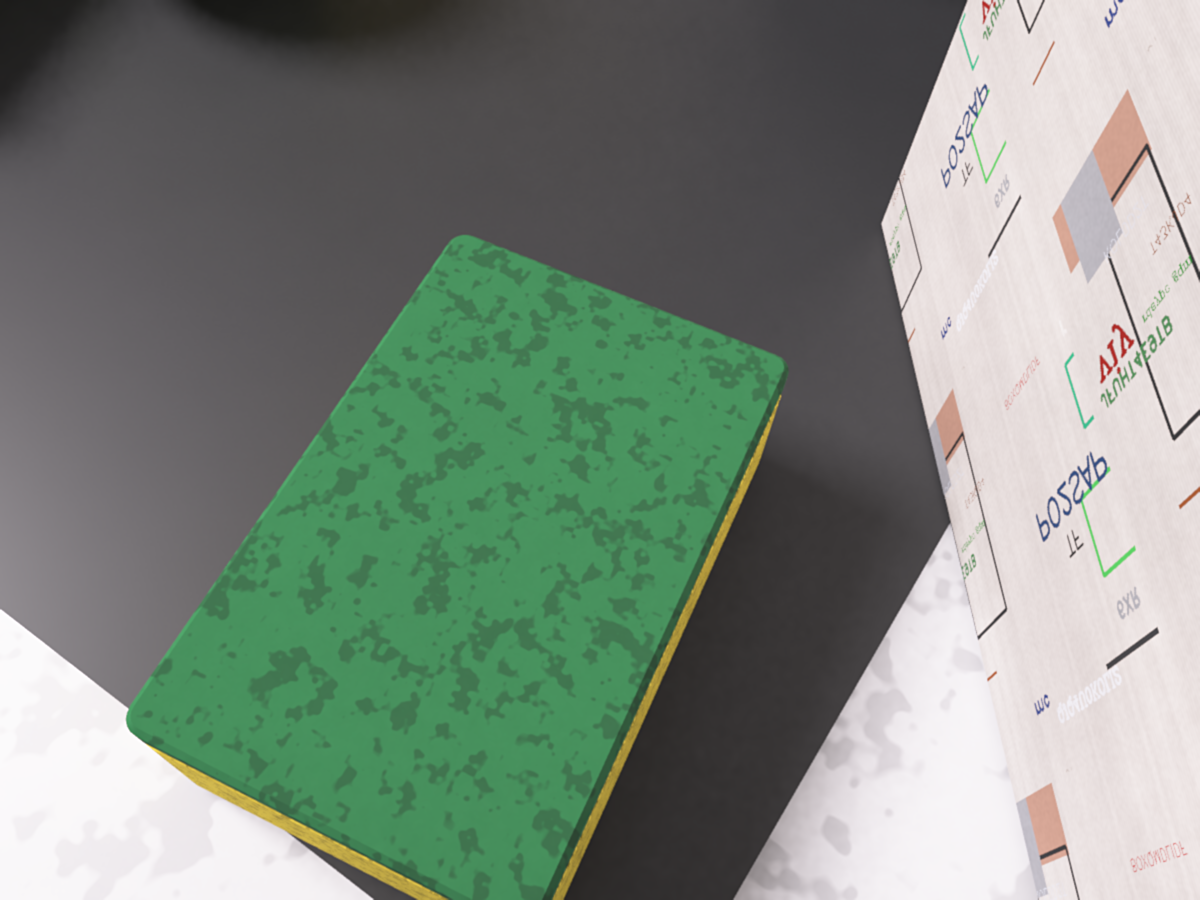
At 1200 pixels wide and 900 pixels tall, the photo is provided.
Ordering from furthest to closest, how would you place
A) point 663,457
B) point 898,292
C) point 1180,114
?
point 898,292 > point 663,457 > point 1180,114

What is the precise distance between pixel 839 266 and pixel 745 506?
65 millimetres

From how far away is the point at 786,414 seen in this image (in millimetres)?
229

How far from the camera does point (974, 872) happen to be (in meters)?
0.186

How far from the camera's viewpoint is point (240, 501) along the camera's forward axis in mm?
215

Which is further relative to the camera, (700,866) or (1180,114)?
(700,866)

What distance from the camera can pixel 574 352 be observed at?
0.193m

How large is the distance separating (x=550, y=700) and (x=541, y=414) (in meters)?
0.049

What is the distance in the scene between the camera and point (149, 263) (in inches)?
9.53

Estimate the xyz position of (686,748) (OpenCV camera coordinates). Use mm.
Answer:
(15, 52, 195)

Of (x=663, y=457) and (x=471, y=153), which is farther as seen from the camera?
(x=471, y=153)

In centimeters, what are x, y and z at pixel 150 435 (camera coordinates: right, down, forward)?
(-9.0, -0.3, 22.1)

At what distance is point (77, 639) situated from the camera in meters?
0.200

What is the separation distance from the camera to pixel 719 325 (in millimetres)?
239

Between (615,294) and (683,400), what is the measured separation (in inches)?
0.98

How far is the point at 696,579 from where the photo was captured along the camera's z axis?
0.176 m

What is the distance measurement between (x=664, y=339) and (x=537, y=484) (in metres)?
0.036

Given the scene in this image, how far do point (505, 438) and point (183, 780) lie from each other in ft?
0.265

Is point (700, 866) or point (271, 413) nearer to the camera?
point (700, 866)

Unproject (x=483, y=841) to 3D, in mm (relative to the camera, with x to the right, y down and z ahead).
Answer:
(-16, 54, 153)

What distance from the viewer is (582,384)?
0.190 m

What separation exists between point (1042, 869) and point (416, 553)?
11.4cm

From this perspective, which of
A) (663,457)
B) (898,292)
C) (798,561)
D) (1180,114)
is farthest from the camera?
(898,292)
